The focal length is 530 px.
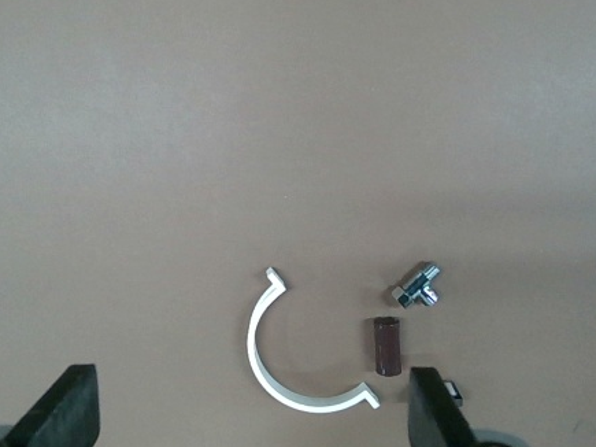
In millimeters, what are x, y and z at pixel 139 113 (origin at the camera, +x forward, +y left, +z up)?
(587, 179, 124)

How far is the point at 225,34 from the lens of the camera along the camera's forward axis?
57.8cm

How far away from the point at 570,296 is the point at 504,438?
7.26 inches

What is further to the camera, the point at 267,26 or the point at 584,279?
the point at 584,279

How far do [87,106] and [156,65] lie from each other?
0.301 feet

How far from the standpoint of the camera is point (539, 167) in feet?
1.99

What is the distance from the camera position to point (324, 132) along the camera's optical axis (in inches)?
23.39

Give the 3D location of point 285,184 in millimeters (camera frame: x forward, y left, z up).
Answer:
(601, 14, 45)

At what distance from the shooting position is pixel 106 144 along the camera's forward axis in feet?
1.94

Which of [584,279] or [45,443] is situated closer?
[45,443]

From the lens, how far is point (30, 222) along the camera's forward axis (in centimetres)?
60.0

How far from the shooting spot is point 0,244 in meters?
0.60

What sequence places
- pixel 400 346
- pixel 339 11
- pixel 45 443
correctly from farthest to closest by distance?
pixel 400 346, pixel 339 11, pixel 45 443

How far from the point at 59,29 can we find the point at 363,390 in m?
0.53

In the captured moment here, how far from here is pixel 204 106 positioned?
58.7 cm

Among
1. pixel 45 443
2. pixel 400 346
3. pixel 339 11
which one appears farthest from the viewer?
pixel 400 346

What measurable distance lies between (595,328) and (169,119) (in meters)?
0.55

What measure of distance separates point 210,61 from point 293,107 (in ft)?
0.35

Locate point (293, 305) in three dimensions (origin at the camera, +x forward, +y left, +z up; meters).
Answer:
(0.618, 0.005, -0.093)

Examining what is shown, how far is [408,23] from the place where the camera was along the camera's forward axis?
0.58 meters

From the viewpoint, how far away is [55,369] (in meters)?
0.62

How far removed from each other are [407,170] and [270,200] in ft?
0.52
